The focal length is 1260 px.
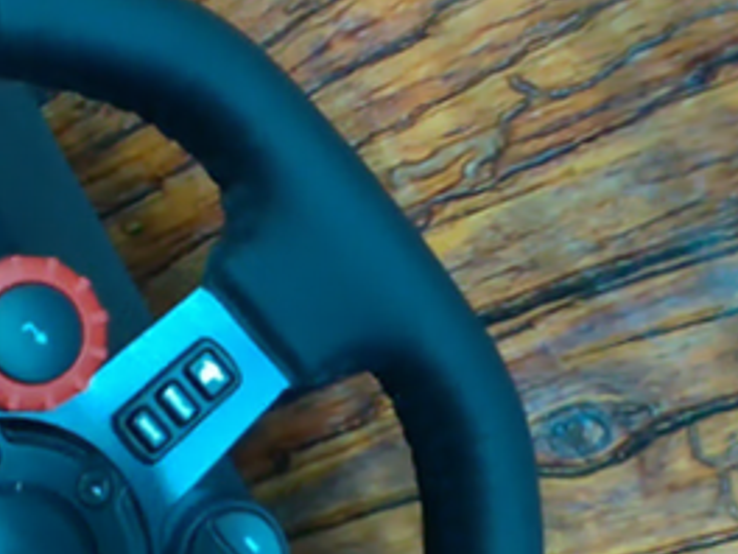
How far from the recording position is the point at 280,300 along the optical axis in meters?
0.300

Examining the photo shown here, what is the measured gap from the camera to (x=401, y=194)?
403 mm

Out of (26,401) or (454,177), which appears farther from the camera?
(454,177)

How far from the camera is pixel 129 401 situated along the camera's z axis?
0.957 ft

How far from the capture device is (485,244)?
0.403 m

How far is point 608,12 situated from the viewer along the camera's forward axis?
14.92 inches

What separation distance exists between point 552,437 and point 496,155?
9.6 centimetres

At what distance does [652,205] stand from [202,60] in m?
0.166

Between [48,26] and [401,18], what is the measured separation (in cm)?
14.4

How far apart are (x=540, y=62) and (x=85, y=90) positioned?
15.5cm

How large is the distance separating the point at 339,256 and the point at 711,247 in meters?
0.143

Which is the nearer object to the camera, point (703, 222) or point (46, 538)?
point (46, 538)

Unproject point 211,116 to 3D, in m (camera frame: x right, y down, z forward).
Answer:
(-0.037, -0.037, 0.292)

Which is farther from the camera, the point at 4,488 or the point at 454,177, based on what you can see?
the point at 454,177

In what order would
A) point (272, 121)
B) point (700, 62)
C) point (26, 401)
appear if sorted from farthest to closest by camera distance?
point (700, 62) > point (272, 121) > point (26, 401)

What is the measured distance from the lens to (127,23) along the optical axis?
278 mm

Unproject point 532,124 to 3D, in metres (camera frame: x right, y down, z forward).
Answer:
(0.050, -0.046, 0.391)

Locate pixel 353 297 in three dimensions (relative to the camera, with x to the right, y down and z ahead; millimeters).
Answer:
(-4, 5, 305)

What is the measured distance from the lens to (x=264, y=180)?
0.297 metres

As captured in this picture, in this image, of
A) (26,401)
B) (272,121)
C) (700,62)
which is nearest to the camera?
(26,401)

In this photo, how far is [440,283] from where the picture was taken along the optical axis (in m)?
0.314

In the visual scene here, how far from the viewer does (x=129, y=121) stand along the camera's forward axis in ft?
1.345
